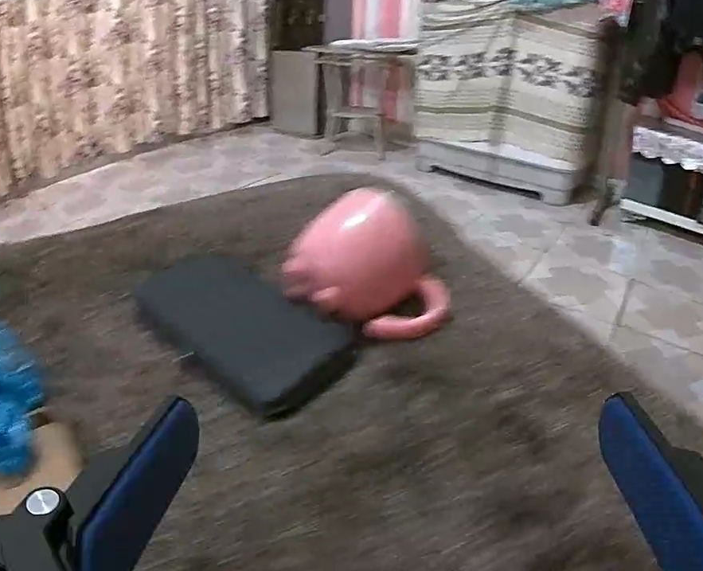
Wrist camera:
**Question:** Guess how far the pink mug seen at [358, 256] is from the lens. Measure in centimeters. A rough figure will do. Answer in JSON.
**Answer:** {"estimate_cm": 29}

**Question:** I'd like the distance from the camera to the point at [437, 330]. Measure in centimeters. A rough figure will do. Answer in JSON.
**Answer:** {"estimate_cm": 30}

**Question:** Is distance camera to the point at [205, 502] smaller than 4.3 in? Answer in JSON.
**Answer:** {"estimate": false}

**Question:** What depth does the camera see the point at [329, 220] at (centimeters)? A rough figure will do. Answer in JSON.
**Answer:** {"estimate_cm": 30}

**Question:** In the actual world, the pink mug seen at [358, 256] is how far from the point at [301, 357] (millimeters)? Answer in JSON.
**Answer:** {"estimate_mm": 69}

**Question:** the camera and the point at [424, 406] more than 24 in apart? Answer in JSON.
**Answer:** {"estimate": false}

